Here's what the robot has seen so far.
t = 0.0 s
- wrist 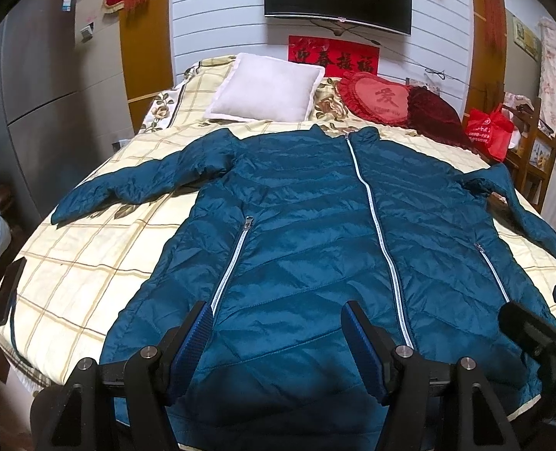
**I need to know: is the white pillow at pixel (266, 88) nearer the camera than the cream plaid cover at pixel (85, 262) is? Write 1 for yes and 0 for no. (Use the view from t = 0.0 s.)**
0

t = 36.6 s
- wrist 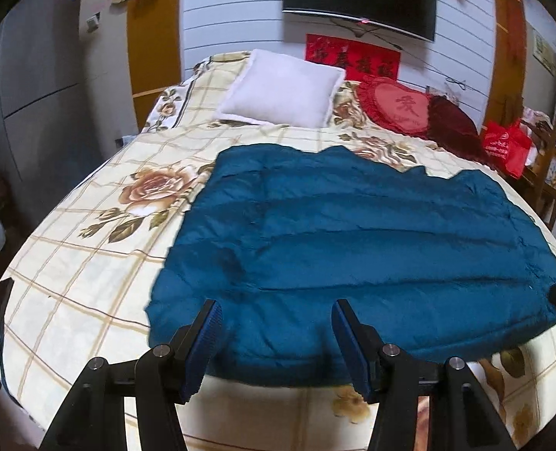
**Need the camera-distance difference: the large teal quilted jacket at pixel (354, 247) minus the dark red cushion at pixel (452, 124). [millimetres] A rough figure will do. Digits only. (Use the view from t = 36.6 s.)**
-736

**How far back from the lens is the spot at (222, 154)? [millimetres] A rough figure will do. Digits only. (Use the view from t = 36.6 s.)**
330

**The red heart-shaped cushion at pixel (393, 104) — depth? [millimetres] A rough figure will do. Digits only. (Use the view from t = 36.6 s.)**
941

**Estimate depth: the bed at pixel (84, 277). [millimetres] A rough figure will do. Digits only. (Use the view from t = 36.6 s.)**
241

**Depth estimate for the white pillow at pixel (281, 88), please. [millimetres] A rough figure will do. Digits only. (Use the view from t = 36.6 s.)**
743

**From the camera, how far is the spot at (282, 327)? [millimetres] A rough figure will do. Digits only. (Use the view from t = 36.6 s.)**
156

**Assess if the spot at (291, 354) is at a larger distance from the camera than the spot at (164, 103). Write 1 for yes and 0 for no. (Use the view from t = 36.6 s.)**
0

